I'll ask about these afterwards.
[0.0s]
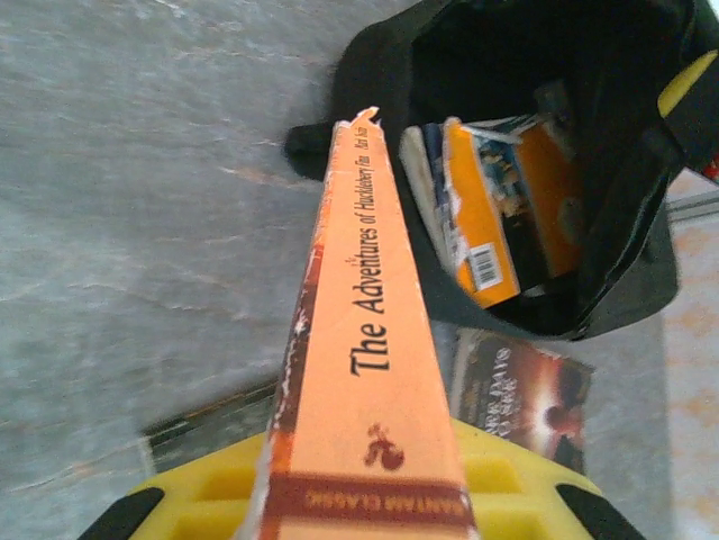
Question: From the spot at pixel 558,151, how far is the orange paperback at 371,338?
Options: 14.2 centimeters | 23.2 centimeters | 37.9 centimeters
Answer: 37.9 centimeters

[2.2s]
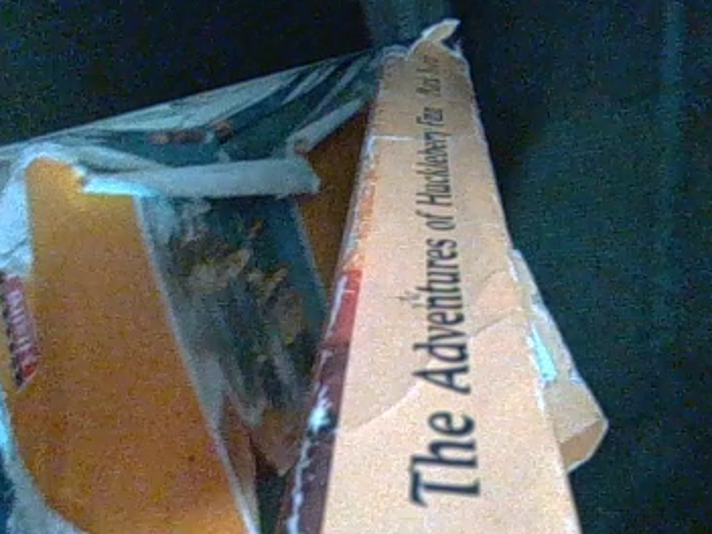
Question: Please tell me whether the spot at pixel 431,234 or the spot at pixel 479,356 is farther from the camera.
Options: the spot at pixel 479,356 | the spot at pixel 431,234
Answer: the spot at pixel 431,234

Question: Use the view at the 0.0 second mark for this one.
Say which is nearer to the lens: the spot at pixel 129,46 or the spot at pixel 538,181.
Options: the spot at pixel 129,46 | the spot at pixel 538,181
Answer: the spot at pixel 129,46

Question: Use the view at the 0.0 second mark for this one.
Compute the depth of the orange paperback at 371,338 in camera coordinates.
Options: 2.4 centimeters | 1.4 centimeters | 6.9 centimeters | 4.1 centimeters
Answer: 6.9 centimeters

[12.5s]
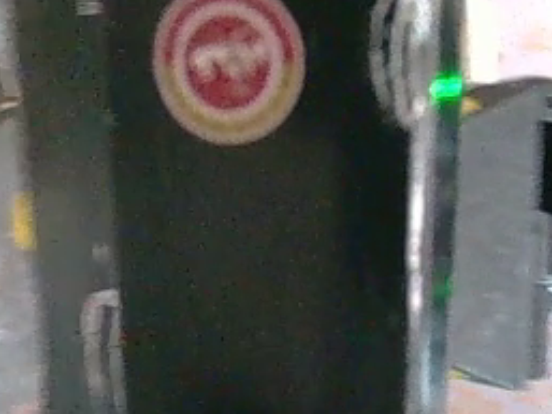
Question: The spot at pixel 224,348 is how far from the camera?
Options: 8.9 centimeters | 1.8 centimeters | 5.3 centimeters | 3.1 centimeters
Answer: 5.3 centimeters

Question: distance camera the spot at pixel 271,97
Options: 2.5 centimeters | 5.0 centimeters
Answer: 5.0 centimeters

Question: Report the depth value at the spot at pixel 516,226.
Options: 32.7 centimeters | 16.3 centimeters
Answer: 16.3 centimeters

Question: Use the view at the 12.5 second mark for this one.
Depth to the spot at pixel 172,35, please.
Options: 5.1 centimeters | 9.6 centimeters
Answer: 5.1 centimeters

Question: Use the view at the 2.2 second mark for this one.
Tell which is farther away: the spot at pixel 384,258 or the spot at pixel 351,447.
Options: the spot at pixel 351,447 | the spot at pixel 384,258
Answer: the spot at pixel 384,258

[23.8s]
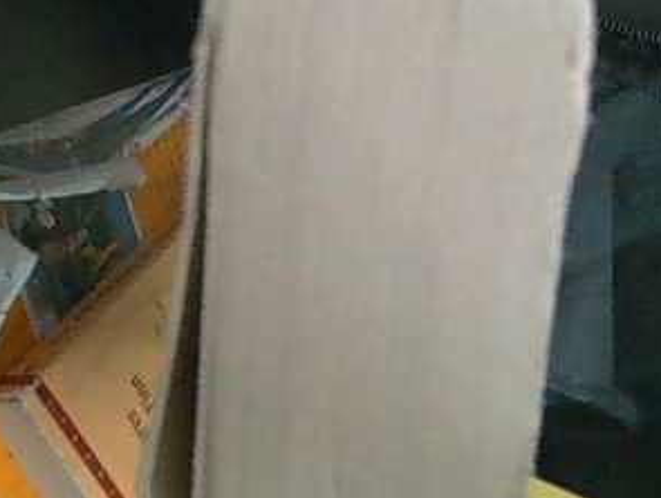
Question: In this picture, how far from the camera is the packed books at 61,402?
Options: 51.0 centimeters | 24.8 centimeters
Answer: 24.8 centimeters

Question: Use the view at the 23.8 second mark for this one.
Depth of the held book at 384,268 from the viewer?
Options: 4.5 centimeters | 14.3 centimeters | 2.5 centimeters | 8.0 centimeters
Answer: 4.5 centimeters

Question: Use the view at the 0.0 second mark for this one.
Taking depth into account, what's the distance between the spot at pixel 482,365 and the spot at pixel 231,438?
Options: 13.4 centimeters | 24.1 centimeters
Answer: 24.1 centimeters

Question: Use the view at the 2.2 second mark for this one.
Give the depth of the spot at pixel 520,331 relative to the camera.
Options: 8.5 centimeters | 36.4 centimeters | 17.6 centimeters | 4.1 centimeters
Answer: 8.5 centimeters

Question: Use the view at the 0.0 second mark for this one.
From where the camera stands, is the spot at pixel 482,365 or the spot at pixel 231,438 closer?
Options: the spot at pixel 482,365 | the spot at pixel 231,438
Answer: the spot at pixel 231,438

